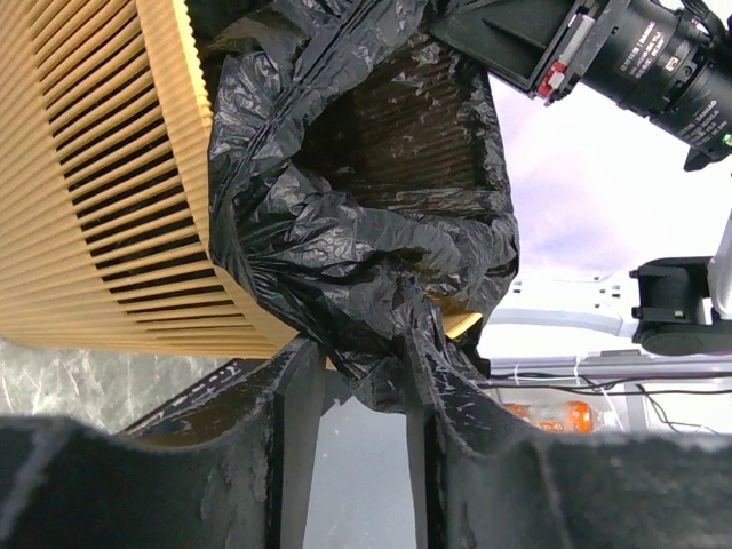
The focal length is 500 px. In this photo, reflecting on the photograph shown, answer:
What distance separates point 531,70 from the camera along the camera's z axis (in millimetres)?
302

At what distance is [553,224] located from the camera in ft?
2.584

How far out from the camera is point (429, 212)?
1.045 feet

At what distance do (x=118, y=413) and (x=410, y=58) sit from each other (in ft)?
1.146

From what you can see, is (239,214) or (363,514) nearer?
(239,214)

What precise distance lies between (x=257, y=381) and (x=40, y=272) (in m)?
0.204

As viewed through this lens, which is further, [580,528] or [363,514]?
[363,514]

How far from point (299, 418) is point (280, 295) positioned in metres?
0.052

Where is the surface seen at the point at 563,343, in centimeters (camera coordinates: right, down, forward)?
(34.2, 12.0, 84.1)

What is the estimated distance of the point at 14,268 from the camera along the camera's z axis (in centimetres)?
26.3

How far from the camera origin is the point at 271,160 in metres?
0.132

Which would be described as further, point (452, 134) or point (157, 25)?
point (452, 134)

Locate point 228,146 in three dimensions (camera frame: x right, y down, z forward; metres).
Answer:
(-0.036, -0.034, 0.132)

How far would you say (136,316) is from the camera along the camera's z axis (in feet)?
0.712

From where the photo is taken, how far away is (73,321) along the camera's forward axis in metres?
0.259

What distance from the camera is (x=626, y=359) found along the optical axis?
0.787 meters

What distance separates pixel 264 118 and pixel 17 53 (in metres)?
0.134
